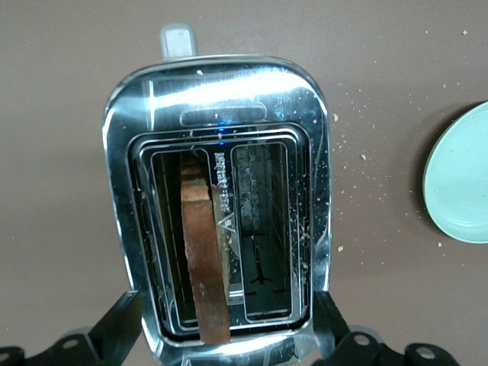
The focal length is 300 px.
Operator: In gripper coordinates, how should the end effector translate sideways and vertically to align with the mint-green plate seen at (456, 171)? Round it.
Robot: It's 30 cm right and 6 cm up.
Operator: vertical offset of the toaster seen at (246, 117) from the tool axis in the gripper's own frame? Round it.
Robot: Go 10 cm up.
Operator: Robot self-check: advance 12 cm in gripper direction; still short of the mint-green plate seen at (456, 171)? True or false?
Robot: true
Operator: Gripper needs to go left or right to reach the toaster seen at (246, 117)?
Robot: Should be right.
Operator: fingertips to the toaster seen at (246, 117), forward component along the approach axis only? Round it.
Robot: About 3 cm along the axis.
